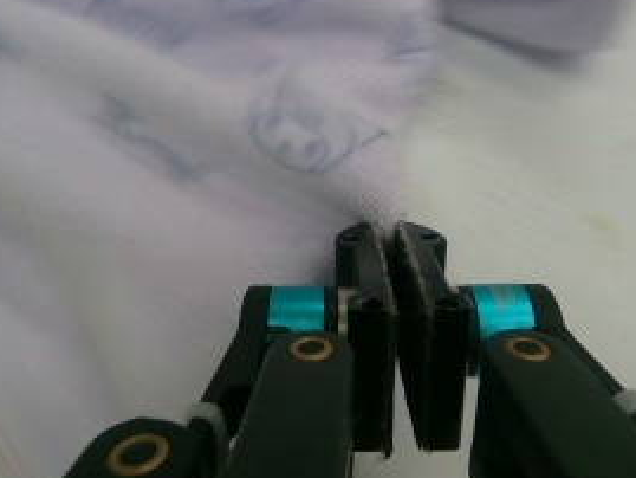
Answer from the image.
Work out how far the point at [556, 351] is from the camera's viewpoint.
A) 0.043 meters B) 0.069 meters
B
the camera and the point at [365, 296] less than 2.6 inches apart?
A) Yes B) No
B
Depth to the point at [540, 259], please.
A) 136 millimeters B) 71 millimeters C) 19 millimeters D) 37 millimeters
A
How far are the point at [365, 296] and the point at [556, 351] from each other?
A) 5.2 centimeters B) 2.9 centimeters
B
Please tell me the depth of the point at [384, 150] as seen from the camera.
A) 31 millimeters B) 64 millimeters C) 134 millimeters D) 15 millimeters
C
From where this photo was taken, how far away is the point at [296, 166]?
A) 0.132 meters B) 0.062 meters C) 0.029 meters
A
